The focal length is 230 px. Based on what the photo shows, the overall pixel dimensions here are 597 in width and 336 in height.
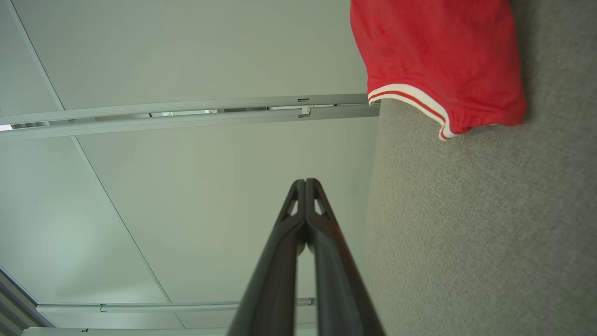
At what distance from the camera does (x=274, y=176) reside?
2.187 ft

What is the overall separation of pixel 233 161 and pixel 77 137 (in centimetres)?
41.7

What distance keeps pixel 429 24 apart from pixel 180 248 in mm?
880

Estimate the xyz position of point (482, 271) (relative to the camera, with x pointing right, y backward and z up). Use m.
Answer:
(0.124, -0.151, -0.072)

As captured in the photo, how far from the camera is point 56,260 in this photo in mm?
779

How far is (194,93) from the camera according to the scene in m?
0.55

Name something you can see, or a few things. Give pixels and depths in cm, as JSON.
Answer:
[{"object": "garment", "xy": [443, 61], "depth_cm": 13.9}]

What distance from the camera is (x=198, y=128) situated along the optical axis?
1.922ft

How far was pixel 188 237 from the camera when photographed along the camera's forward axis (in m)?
0.75

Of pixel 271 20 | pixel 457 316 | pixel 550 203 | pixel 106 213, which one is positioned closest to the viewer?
pixel 550 203

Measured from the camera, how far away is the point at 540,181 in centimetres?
11.1

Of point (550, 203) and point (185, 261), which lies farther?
point (185, 261)

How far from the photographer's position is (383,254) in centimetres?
32.7

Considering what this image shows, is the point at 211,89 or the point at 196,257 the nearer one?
the point at 211,89

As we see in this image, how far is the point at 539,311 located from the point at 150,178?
30.20 inches

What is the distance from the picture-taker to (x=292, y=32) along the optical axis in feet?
1.67

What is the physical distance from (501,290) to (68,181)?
3.104ft

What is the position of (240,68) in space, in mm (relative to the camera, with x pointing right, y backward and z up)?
(-137, -535, 228)
